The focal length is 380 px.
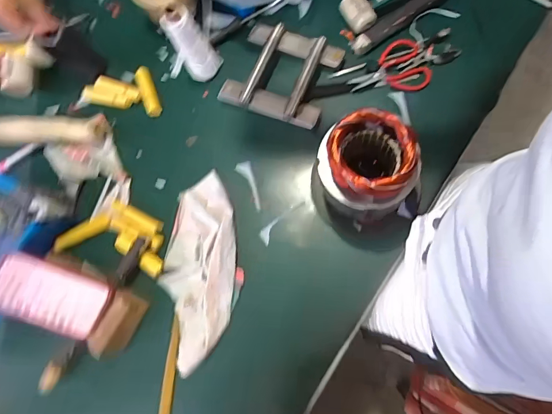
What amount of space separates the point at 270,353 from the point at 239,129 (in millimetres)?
429

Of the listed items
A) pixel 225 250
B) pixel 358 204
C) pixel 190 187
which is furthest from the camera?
pixel 190 187

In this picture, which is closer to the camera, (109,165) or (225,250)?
(225,250)

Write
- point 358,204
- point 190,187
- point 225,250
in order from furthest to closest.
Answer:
point 190,187 → point 225,250 → point 358,204

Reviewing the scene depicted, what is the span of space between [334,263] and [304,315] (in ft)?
0.38

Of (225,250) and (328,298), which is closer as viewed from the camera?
(225,250)

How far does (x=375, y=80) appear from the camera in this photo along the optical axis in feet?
2.32

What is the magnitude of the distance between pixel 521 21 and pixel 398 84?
30.5 cm

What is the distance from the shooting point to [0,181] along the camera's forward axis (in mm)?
707

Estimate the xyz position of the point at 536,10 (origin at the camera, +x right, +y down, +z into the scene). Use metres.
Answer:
(0.546, -0.411, 0.702)

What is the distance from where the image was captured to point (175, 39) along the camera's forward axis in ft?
2.16

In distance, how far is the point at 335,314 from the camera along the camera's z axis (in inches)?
30.13

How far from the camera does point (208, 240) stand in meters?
0.67

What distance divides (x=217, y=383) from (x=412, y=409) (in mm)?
393

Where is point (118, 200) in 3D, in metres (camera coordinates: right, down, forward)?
(-0.278, -0.014, 0.730)

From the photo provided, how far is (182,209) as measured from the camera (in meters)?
0.72

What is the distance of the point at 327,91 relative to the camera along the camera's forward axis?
28.24 inches

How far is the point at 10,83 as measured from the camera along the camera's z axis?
2.576ft

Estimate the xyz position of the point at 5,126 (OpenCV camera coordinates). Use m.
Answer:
(-0.478, -0.149, 0.745)

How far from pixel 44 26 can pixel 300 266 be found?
623 millimetres

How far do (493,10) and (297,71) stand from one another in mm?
430

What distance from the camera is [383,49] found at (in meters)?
0.72

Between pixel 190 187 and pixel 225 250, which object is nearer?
pixel 225 250
